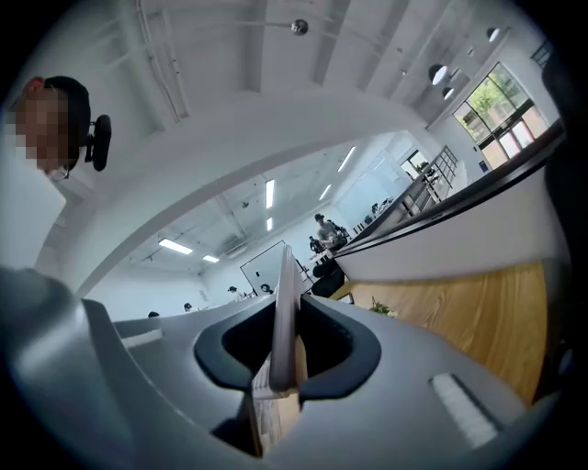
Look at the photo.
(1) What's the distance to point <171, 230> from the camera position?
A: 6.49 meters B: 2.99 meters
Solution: B
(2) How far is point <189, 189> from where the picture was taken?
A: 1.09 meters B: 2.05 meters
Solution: A
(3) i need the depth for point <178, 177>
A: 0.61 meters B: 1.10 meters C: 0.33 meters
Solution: B
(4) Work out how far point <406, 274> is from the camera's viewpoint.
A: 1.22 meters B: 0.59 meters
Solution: B
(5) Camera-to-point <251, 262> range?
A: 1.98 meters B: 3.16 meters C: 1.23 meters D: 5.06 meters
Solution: B
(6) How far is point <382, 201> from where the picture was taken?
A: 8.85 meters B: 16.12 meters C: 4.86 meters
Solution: C
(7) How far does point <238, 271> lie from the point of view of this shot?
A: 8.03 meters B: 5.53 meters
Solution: B
